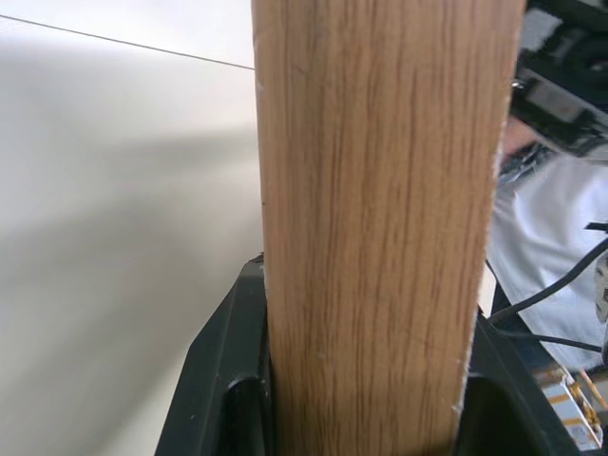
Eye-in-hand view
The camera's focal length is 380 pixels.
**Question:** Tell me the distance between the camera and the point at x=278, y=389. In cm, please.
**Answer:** 6.2

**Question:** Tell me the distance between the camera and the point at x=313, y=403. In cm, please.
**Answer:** 6.0

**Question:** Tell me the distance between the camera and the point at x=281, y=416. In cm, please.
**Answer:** 6.3

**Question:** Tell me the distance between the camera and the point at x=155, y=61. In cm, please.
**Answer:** 23.9

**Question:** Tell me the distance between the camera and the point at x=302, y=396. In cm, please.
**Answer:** 6.0

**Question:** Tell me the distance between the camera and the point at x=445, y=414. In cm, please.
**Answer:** 5.9

